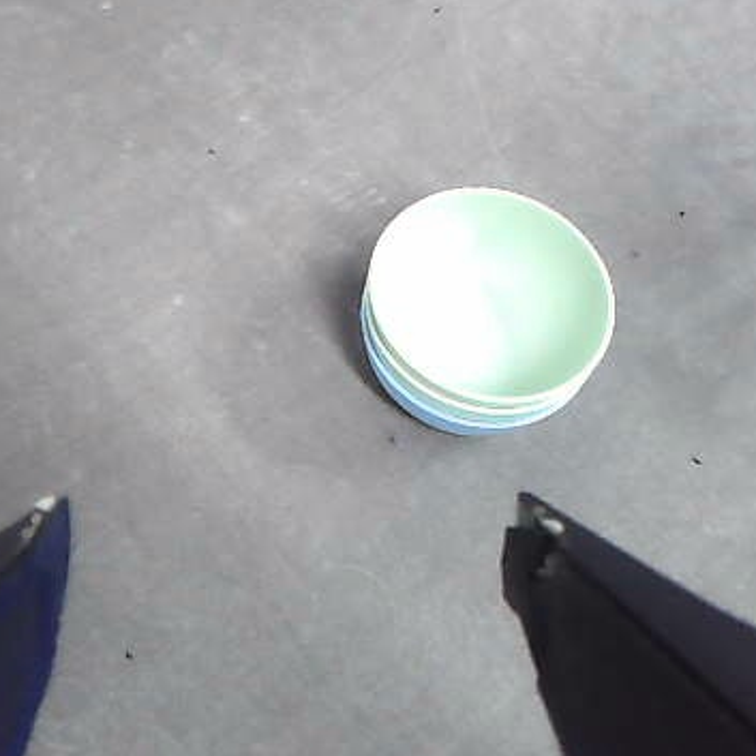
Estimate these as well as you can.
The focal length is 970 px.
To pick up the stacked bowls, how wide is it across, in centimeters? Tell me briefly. The stacked bowls: about 15 centimeters.
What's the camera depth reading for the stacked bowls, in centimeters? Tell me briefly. Its depth is about 63 centimeters.
